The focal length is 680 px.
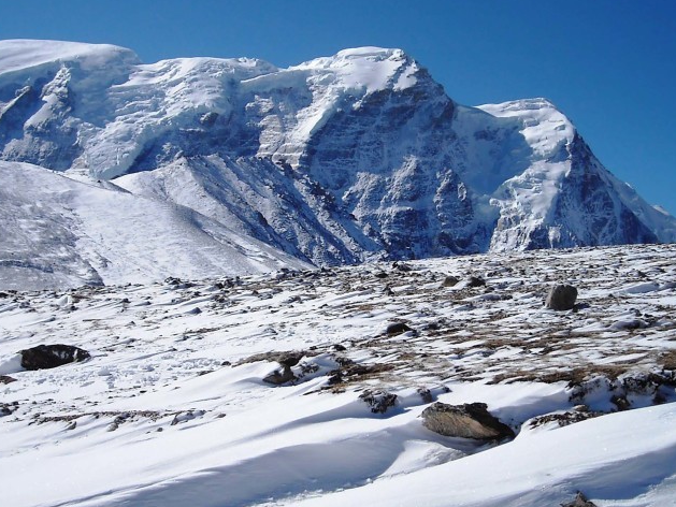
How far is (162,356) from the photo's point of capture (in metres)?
12.0

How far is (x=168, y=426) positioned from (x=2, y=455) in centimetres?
170

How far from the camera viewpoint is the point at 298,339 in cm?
1211

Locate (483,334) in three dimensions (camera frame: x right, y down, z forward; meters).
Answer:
(2.20, 1.24, 10.53)

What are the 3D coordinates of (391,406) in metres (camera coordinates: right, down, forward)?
(0.53, 1.53, 6.86)

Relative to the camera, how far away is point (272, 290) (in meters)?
19.5

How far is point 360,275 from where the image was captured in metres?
22.4

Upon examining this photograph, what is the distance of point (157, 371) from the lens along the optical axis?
35.5 ft

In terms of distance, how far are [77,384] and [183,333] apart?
152 inches

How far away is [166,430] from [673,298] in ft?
31.3

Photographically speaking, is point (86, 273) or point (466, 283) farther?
point (86, 273)

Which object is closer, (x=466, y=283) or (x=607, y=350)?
(x=607, y=350)

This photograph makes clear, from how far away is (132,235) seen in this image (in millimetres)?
56347

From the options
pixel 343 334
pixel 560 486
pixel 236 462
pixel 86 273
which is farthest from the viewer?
pixel 86 273

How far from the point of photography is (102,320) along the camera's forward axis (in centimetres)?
1754

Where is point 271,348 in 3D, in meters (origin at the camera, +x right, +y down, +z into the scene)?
(-1.14, 1.61, 11.55)

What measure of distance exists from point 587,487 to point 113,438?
4.73 m

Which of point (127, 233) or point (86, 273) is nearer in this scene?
point (86, 273)

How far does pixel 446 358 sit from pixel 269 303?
29.2 feet

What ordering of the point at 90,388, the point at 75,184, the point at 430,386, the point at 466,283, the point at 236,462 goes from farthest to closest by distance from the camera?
the point at 75,184, the point at 466,283, the point at 90,388, the point at 430,386, the point at 236,462

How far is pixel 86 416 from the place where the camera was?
26.2 ft

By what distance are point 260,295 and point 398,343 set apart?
855 cm

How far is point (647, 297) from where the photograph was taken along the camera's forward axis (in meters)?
13.1
